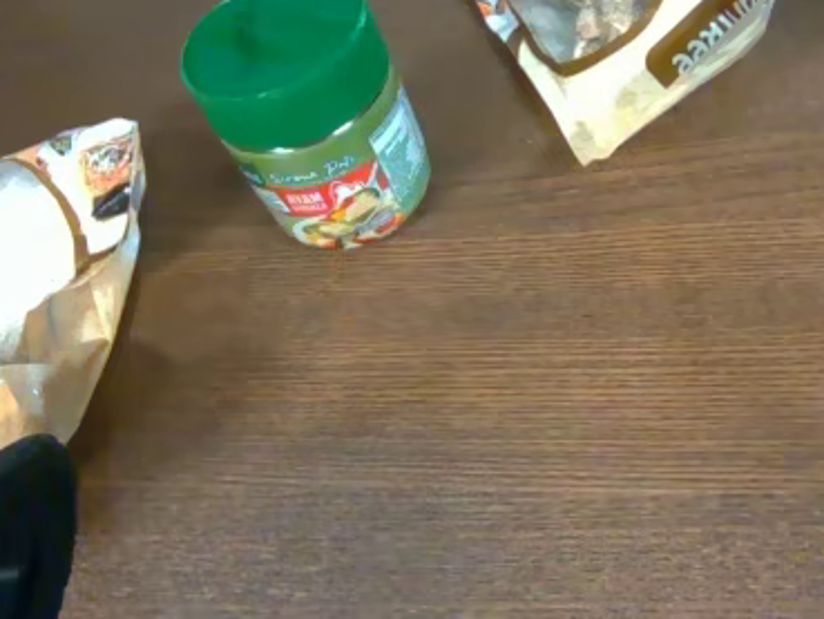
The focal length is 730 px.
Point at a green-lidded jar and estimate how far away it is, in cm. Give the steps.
Location: (286, 70)
Edge pixels: (233, 153), (395, 72)
Size in the image = √((395 - 233)² + (153 - 72)²) = 181 px
Actual size ≈ 6.0 cm
Depth = focal length × actual size / size in the image = 730 × 6.0 / 181 = 24.2 cm
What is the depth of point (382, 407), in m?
0.242
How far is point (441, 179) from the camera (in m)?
0.300
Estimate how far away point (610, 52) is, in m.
0.286
